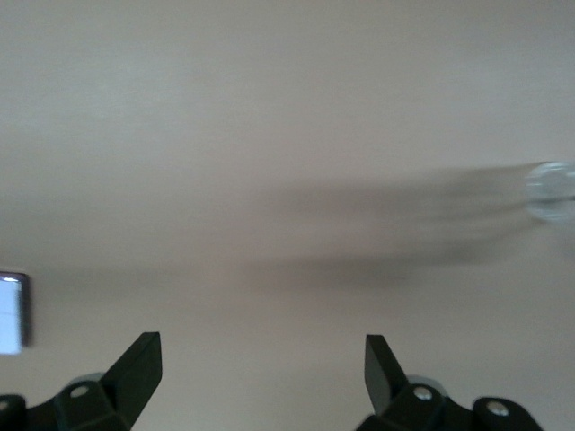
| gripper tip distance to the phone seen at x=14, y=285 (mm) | 335 |
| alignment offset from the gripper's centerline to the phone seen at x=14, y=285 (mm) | left: 272, then down: 33 |
